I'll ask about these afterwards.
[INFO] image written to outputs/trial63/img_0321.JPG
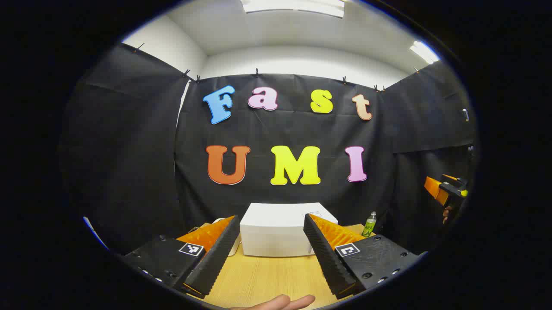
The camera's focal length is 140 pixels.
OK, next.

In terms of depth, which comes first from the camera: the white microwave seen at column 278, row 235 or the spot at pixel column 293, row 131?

The white microwave seen at column 278, row 235.

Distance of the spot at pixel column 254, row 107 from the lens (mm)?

Roughly 924 mm.

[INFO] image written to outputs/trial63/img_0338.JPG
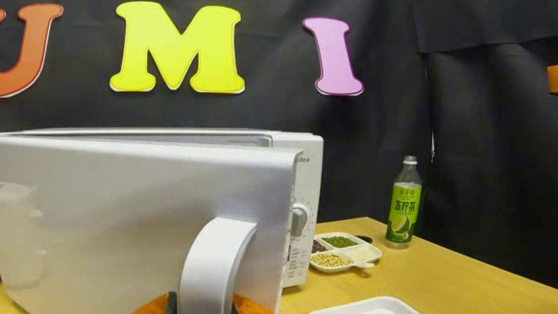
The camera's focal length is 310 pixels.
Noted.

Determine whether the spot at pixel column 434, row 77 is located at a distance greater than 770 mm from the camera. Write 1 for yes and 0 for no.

1

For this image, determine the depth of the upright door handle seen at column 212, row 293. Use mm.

Roughly 107 mm.

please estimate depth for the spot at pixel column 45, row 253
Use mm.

Roughly 168 mm.

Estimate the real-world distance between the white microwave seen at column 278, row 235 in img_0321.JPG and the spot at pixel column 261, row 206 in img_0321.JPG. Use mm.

Roughly 250 mm.

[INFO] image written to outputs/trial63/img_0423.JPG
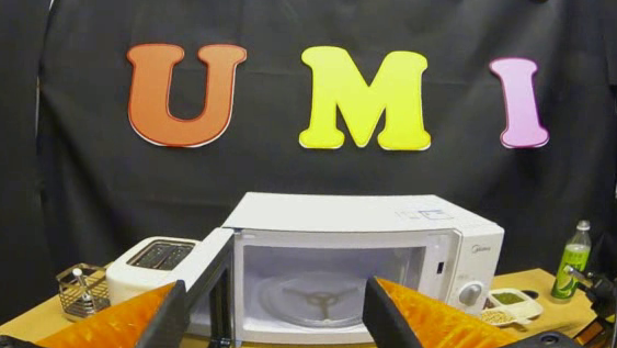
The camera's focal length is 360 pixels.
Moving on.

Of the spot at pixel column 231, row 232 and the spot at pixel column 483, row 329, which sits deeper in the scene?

The spot at pixel column 231, row 232.

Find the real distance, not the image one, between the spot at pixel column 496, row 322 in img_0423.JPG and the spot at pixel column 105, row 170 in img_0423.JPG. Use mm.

Roughly 947 mm.

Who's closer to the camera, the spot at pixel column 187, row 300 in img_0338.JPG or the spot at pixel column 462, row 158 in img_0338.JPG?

The spot at pixel column 187, row 300 in img_0338.JPG.

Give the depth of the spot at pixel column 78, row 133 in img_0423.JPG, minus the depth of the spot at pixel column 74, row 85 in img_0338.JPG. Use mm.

173 mm.

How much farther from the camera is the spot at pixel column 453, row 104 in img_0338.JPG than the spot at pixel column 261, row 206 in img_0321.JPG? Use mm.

237 mm.

